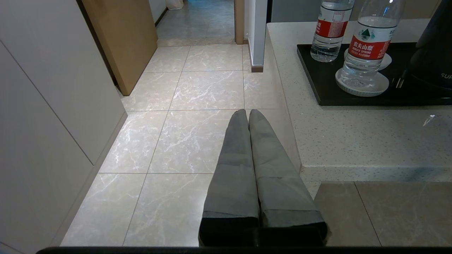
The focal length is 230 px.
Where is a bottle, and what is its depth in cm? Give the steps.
Pixel: (333, 22)
Edges: (317, 24), (344, 33)
Apparent size = √((344 - 317)² + (33 - 24)²) = 28 px
Real size ≈ 6.2 cm
Depth = focal length · real size / apparent size = 230 · 6.2 / 28 = 50.9 cm
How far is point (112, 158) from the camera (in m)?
1.496
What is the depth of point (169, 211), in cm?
121.6
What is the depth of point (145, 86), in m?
2.199
